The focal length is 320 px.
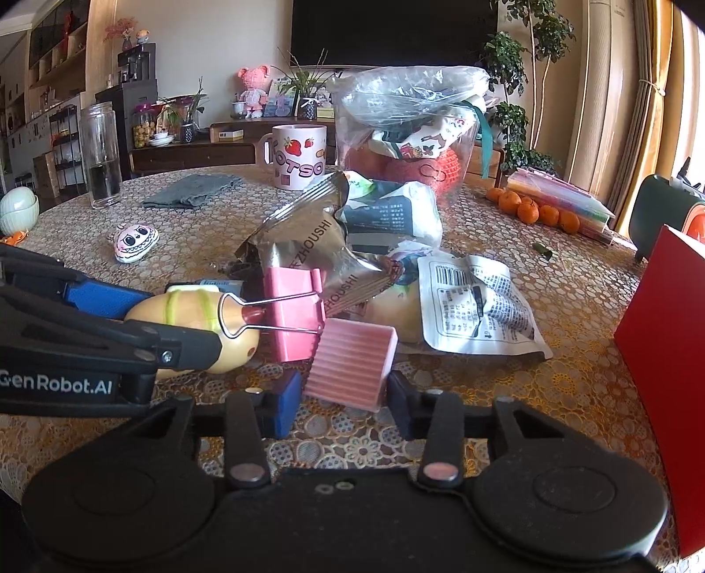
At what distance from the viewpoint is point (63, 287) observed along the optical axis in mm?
115

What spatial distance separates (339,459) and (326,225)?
13.3cm

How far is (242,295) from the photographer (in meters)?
0.204

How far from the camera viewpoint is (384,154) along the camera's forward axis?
399mm

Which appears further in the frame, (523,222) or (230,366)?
(523,222)

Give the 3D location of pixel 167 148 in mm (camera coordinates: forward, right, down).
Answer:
(1859, -1232, -1059)

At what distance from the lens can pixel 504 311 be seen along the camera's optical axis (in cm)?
18.1

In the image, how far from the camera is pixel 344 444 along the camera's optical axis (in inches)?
5.70

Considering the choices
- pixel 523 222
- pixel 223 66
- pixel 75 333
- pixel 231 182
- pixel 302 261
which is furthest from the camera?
pixel 223 66

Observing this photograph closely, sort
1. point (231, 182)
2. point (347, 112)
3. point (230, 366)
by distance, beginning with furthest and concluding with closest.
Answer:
point (231, 182), point (347, 112), point (230, 366)

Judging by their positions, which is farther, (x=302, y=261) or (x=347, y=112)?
(x=347, y=112)

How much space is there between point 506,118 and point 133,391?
188.1cm

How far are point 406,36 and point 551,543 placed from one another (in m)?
2.037

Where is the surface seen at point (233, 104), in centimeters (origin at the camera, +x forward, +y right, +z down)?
(178.5, -73.1, -128.9)

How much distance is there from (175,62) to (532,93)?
97.45 inches

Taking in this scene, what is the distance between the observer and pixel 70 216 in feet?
1.334

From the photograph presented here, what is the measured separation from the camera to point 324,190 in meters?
0.227

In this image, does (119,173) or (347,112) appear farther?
(119,173)

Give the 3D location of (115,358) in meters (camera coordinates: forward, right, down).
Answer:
(0.070, -0.060, 0.015)

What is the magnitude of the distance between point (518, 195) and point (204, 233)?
1.456ft

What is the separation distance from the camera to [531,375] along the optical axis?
0.600 ft

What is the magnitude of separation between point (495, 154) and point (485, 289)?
61.20 inches

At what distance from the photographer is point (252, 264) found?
0.215 meters
